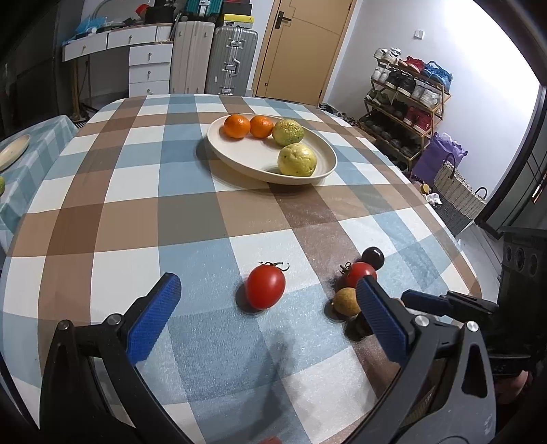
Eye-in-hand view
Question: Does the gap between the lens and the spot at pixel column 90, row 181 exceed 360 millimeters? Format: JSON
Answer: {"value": false}

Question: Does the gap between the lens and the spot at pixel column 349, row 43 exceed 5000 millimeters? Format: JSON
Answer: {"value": false}

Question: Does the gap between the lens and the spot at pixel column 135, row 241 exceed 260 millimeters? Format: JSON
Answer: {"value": false}

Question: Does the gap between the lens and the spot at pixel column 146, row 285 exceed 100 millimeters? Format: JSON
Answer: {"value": true}

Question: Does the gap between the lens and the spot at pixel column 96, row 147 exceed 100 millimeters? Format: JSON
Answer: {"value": true}

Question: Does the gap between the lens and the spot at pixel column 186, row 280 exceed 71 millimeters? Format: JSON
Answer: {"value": true}

